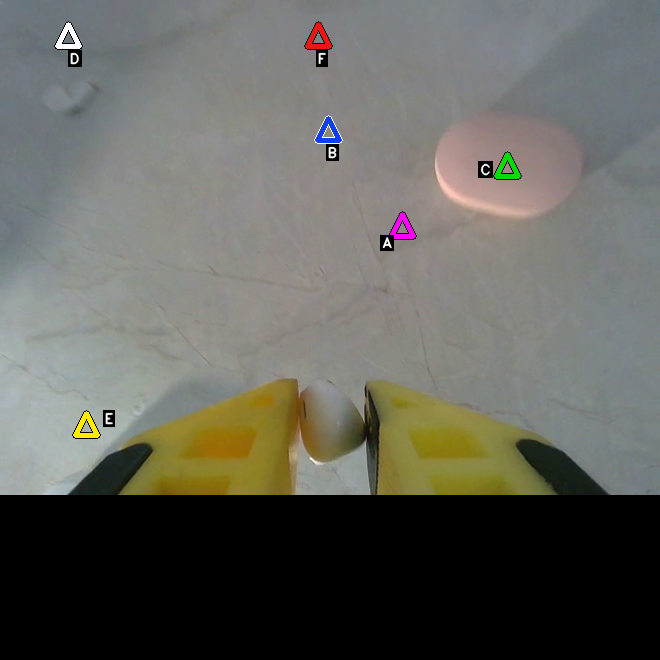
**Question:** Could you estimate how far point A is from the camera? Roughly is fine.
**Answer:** Approximately 8 inches.

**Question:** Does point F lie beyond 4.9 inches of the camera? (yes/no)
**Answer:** Yes.

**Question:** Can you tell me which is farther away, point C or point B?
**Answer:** Point B.

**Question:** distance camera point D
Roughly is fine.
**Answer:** Approximately 11 inches.

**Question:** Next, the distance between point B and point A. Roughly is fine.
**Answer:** Approximately 3 inches.

